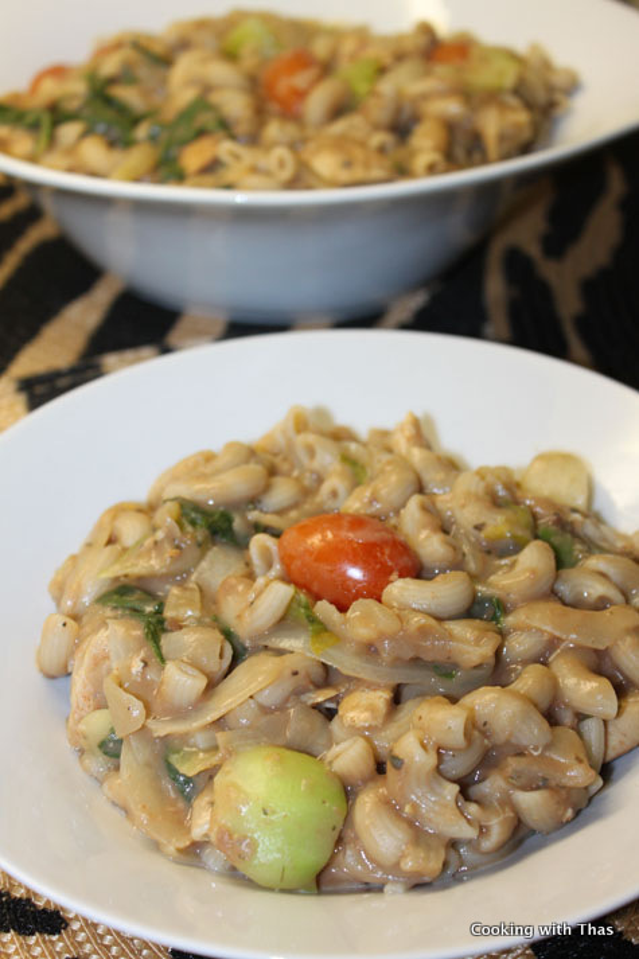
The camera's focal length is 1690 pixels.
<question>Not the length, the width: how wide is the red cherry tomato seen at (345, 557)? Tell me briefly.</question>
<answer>roughly 2.0 centimetres</answer>
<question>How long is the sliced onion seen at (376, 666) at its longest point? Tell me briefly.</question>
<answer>Maybe 4.4 centimetres.</answer>
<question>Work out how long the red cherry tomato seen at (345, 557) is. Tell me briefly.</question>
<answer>2.8 centimetres or so.</answer>
